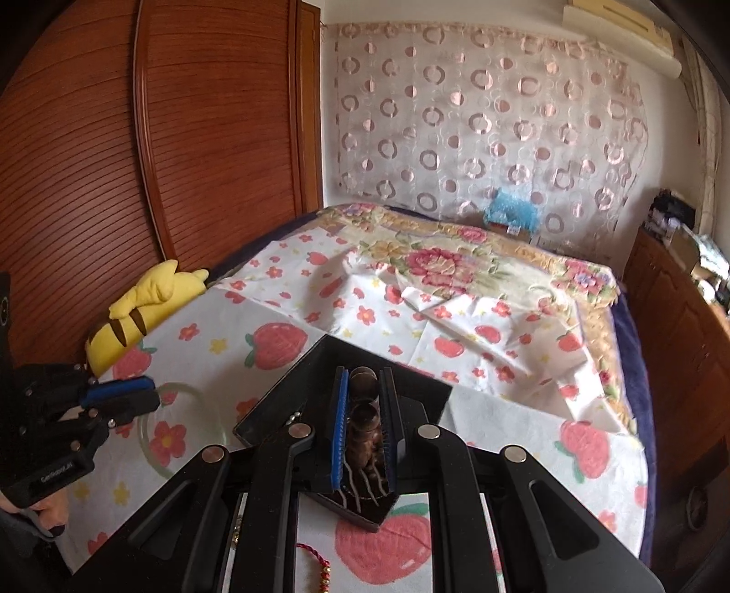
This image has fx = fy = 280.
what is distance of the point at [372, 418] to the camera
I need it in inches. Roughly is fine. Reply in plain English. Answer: In this image, the depth of the point at [372, 418] is roughly 5 inches.
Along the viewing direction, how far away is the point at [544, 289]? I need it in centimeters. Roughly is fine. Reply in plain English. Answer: The camera sees the point at [544, 289] at a depth of 90 centimeters.
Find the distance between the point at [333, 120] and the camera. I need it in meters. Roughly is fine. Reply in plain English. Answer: Relative to the camera, the point at [333, 120] sits at a depth of 1.82 meters.
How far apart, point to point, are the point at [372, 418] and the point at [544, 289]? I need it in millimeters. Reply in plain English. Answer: In the real scene, the point at [372, 418] and the point at [544, 289] are separated by 1042 millimeters, point to point.
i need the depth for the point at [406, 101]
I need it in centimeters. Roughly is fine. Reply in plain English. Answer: Measured from the camera, the point at [406, 101] is 153 centimeters away.
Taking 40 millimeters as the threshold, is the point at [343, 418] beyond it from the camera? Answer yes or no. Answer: yes
